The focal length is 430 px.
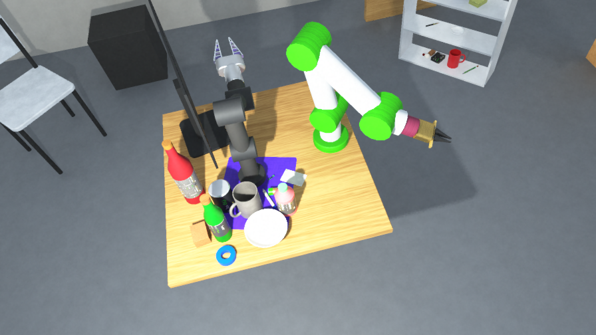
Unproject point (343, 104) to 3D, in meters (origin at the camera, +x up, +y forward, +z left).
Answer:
(0.221, 1.493, -0.160)

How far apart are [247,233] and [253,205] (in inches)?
3.68

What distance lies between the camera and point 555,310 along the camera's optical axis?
1976 millimetres

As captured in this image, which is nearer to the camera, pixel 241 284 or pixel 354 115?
pixel 241 284

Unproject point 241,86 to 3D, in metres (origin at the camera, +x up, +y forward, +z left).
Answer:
(0.264, 1.377, 0.182)

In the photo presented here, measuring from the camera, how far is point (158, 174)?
8.925ft

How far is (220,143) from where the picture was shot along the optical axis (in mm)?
1676

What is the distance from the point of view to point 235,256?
4.499 feet

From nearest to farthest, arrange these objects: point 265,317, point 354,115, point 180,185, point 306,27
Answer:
point 306,27 → point 180,185 → point 265,317 → point 354,115

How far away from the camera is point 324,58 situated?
4.197ft

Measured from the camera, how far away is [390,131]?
1278 millimetres

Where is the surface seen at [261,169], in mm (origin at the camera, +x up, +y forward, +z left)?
(-6, 1545, 134)

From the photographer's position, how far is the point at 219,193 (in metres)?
1.410

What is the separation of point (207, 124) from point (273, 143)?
0.974ft

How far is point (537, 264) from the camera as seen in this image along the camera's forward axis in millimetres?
2110

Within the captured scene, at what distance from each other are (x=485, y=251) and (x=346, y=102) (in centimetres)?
122.9

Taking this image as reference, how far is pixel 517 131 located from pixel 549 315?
3.709 ft

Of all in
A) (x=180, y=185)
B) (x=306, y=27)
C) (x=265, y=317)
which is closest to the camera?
(x=306, y=27)

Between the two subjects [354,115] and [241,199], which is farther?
[354,115]

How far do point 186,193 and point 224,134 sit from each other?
33.3 cm

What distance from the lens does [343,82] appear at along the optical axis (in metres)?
1.285

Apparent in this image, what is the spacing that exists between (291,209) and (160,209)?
4.581ft

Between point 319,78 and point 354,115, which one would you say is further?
point 354,115
